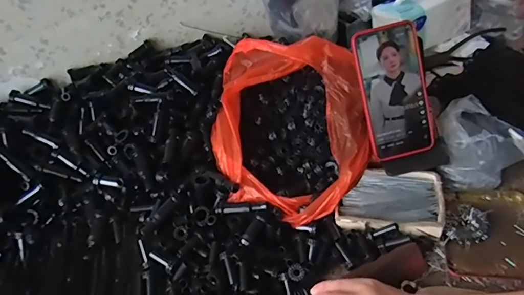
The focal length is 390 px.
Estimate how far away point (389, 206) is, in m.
0.487
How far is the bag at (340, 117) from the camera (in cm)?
52.8
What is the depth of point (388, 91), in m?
0.483
